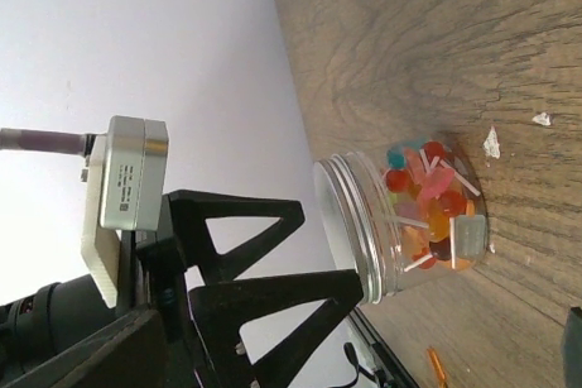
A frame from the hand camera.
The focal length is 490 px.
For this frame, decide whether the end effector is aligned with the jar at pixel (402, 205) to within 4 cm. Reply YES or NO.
NO
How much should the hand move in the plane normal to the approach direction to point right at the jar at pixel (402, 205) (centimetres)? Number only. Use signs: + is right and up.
2.0, -5.5
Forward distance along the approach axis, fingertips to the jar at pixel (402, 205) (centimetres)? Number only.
14.7
